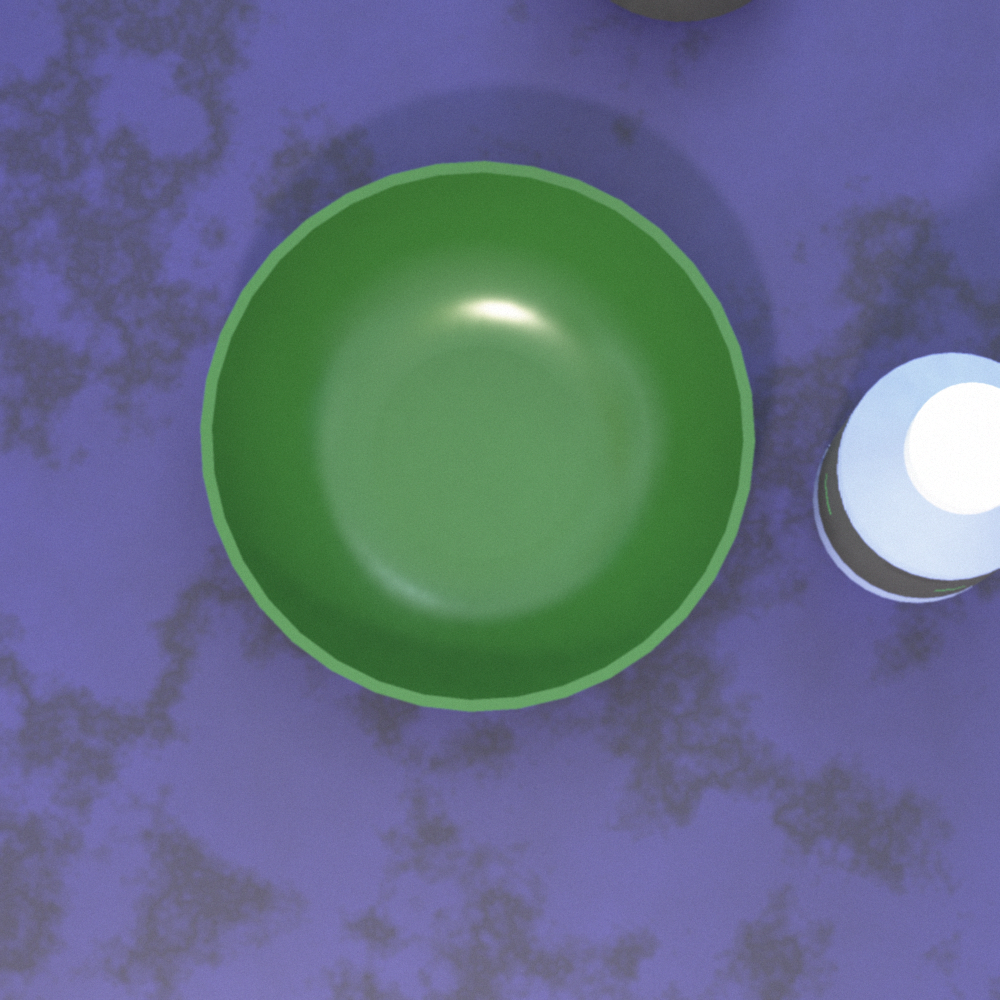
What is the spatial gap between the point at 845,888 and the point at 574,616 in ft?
0.339

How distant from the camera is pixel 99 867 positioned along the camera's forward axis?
3.229 ft

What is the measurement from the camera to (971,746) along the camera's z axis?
0.987 m

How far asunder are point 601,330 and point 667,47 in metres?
0.083

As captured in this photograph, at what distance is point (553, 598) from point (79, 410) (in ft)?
0.456

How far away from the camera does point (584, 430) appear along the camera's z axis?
3.256 feet

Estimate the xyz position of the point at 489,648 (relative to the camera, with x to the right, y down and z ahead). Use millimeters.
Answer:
(-3, 39, 973)

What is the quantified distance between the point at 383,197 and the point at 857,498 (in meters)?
0.154

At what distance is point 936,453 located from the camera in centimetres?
87.2

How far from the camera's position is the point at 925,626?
991 millimetres

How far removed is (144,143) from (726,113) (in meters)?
0.160

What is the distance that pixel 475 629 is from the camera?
979 millimetres

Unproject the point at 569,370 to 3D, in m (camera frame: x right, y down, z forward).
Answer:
(0.019, -0.035, 0.994)

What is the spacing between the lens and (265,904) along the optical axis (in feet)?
3.225

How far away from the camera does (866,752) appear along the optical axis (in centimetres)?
98.7

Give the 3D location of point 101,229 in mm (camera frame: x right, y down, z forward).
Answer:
(-109, -74, 1002)

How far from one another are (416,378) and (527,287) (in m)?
0.039

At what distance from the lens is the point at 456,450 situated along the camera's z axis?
0.992 meters
